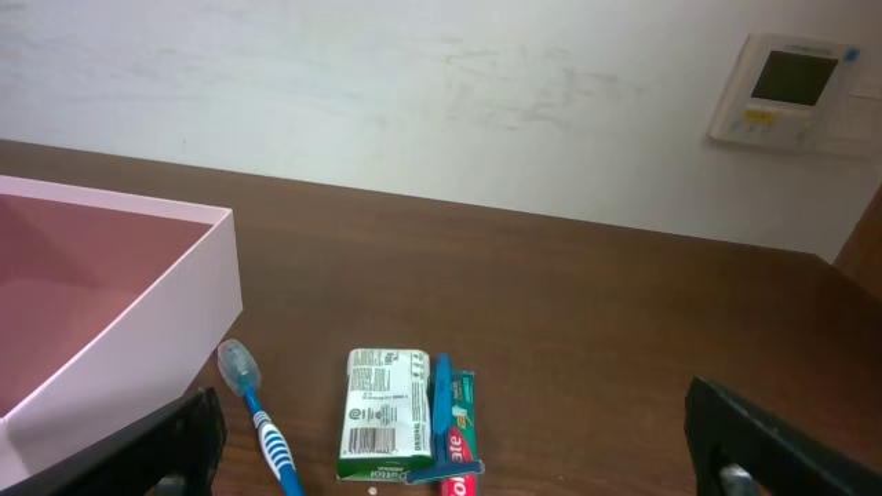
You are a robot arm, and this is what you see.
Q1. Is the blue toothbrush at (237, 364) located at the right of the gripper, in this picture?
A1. No

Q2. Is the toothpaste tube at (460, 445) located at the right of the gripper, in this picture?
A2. Yes

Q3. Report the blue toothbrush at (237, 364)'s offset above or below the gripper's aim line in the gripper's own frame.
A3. 11.9 centimetres down.

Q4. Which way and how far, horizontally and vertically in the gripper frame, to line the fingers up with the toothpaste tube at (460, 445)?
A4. 1.3 centimetres right; 13.8 centimetres down.

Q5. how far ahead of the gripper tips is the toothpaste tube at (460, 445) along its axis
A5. About 11.3 centimetres.

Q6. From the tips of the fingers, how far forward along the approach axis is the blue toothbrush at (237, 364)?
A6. About 16.0 centimetres.

